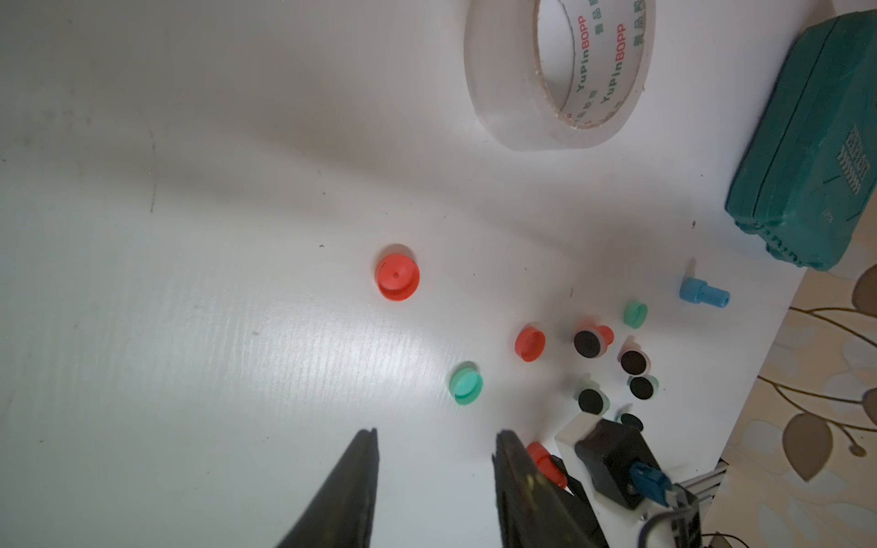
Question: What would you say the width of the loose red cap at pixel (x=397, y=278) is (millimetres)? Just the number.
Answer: 27

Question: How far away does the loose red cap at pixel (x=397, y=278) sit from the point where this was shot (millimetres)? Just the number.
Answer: 185

